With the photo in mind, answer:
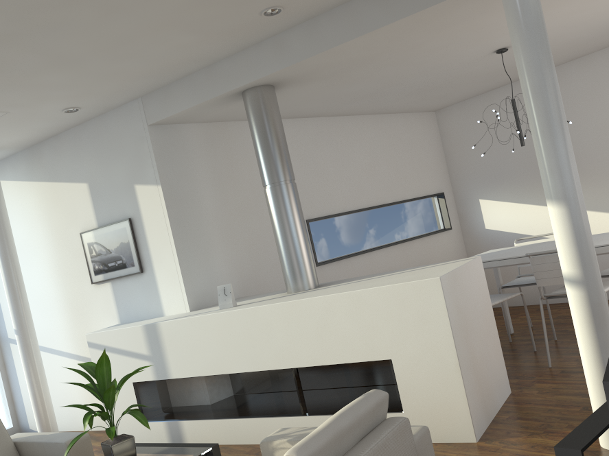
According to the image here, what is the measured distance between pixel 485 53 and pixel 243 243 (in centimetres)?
228

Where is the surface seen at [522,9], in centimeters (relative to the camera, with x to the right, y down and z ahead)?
(92, -92, 259)

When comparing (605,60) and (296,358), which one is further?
(605,60)

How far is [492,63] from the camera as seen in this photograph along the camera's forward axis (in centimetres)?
488

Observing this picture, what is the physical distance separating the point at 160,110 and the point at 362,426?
288cm

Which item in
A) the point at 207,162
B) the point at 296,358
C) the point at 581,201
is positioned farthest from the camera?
the point at 207,162

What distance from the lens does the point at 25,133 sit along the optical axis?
457 cm

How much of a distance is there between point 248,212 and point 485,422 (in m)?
2.42

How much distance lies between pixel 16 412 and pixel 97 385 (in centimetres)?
323

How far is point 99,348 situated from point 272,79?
7.47ft

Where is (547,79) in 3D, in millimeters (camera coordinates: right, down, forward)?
(1023, -623, 2584)

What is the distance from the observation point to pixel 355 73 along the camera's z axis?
4.20 meters

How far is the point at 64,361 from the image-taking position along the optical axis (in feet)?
16.7

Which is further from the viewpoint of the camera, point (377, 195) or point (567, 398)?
point (377, 195)

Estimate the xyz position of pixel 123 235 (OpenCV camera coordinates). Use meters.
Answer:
(-1.35, 0.06, 4.53)

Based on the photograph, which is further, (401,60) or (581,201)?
(401,60)

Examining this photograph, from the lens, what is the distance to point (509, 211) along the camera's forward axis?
619cm

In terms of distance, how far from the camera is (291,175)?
13.1ft

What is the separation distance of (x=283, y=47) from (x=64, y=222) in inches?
95.3

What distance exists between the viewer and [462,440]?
303 centimetres

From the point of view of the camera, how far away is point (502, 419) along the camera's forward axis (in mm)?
3221

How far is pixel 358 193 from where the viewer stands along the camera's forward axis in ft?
18.5

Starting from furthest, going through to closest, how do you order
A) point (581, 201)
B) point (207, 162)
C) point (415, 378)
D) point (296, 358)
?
point (207, 162), point (296, 358), point (415, 378), point (581, 201)
